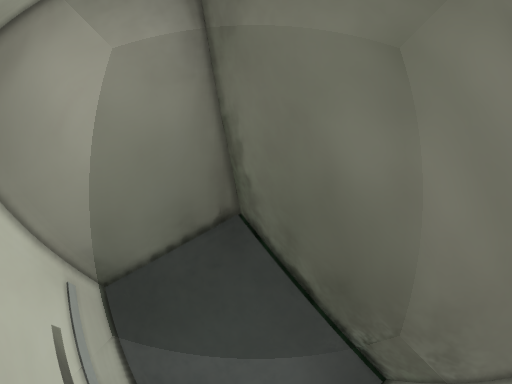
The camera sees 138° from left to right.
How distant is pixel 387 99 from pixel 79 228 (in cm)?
79.1

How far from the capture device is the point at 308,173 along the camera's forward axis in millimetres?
366

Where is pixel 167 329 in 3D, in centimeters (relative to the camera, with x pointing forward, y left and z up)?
(56.5, 29.6, -46.0)

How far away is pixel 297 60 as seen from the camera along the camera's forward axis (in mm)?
250

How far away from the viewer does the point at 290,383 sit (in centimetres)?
43.5

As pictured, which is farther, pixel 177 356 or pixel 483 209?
pixel 177 356

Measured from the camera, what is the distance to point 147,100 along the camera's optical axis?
43.9 centimetres

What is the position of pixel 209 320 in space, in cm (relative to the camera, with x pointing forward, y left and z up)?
(59.0, 15.0, -41.5)

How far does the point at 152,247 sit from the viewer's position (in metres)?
0.743

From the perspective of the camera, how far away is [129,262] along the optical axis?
2.338 feet

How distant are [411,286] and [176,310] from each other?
68.1 centimetres

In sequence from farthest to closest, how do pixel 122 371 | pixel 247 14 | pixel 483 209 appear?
1. pixel 122 371
2. pixel 247 14
3. pixel 483 209

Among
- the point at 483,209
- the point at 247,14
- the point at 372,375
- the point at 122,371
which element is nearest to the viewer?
the point at 483,209

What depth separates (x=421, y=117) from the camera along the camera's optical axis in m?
0.150

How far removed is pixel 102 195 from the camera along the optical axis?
1.648 ft

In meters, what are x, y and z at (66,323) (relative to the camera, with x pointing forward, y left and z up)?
(0.350, 0.545, -0.378)

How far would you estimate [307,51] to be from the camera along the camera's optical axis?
0.227 metres

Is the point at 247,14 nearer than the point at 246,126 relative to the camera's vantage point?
Yes

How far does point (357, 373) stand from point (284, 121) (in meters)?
0.720

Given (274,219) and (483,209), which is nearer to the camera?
(483,209)

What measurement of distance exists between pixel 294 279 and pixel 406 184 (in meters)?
0.611

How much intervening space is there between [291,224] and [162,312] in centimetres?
53.8

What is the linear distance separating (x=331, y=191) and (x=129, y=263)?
2.599 feet
